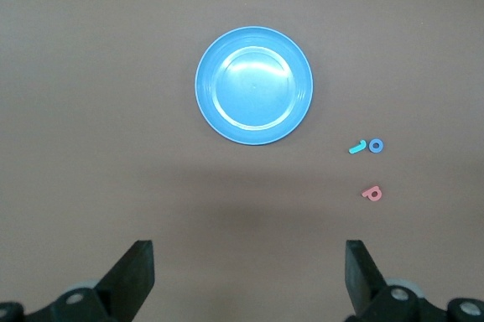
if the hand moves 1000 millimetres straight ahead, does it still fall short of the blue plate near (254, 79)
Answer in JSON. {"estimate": false}
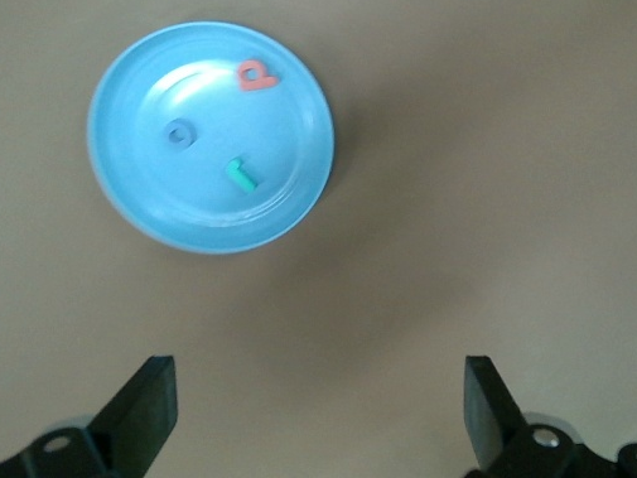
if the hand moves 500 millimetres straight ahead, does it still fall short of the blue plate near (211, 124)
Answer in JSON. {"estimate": false}
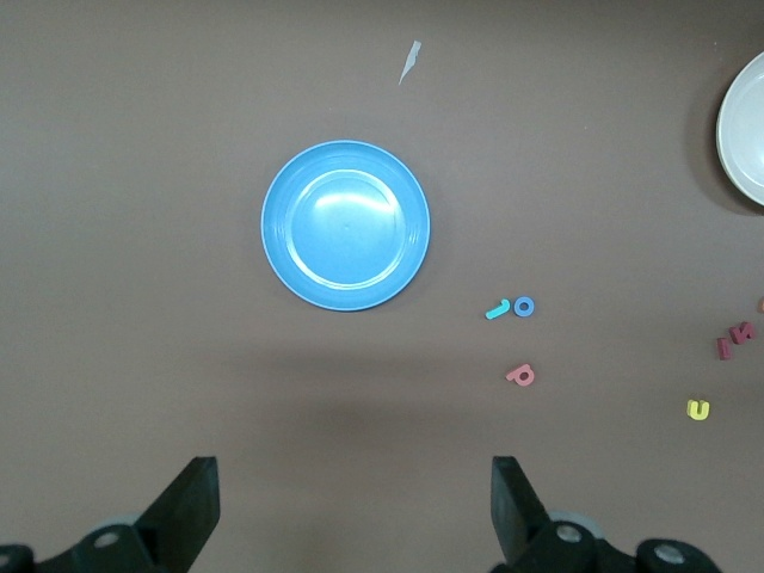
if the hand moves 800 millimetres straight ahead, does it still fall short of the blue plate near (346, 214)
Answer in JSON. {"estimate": false}
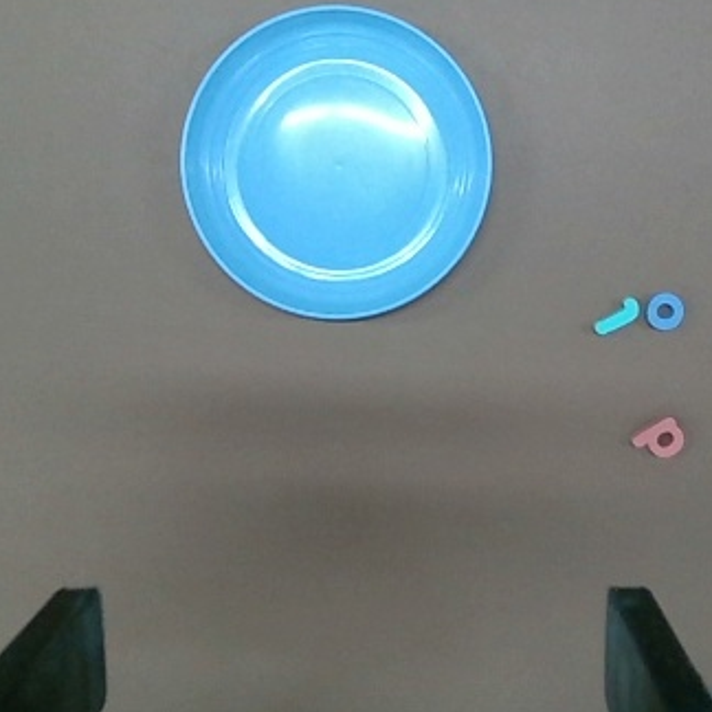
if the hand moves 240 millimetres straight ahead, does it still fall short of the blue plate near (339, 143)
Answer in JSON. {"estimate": true}
